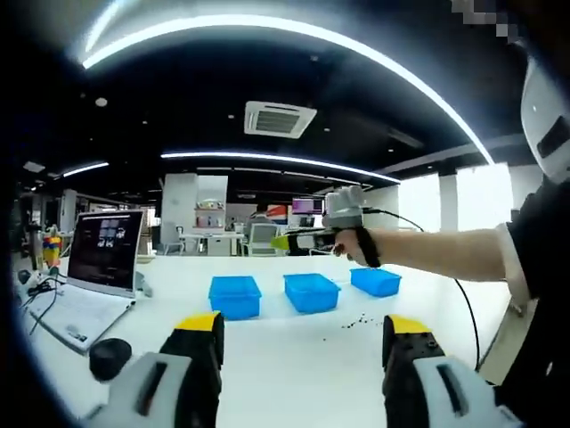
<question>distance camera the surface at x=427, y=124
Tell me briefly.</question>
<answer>Maybe 6.6 feet.</answer>
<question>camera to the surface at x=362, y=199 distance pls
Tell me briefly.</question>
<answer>The surface at x=362, y=199 sits about 1.0 feet away.</answer>
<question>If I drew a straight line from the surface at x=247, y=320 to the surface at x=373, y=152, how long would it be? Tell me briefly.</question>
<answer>Roughly 12.5 feet.</answer>
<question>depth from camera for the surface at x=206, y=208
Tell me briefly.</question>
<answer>It's roughly 12.3 feet from the lens.</answer>
